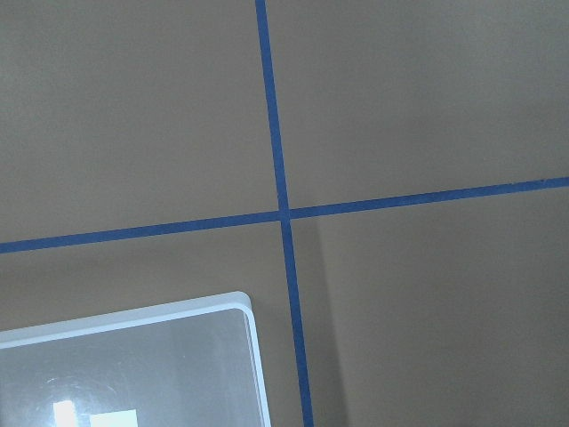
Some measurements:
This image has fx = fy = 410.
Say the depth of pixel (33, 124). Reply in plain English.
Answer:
In camera coordinates, pixel (33, 124) has a depth of 38.0 centimeters.
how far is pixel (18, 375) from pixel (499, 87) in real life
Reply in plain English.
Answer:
The distance from pixel (499, 87) to pixel (18, 375) is 53.3 centimeters.
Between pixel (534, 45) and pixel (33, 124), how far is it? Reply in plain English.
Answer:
Pixel (33, 124) and pixel (534, 45) are 48.1 centimeters apart.
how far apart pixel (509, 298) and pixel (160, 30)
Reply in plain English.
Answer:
The vector from pixel (509, 298) to pixel (160, 30) has a length of 42.0 centimeters.
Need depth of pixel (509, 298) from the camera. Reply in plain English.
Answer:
Along the camera's viewing axis, pixel (509, 298) is 40.4 centimeters out.
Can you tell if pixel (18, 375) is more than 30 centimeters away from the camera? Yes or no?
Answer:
Yes.
